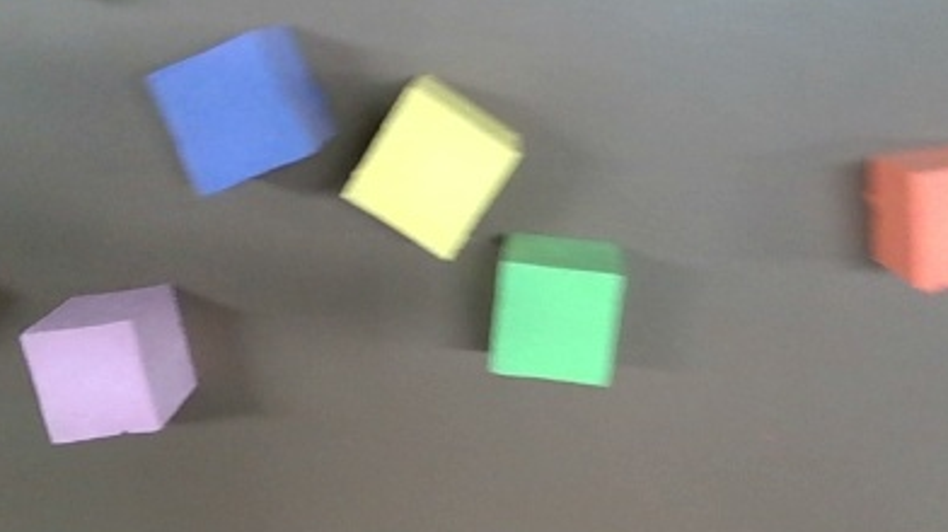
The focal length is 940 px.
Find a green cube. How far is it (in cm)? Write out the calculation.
Position in the image: (559, 288)
Opposite edges: (494, 302), (619, 315)
Span in the image = √((619 − 494)² + (315 − 302)²) = 126 px
Real span ≈ 6.2 cm
Distance = focal length × real span / span in the image = 940 × 6.2 / 126 = 46.3 cm
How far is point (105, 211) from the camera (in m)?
0.515
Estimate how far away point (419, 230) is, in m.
0.453
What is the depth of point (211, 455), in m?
0.558
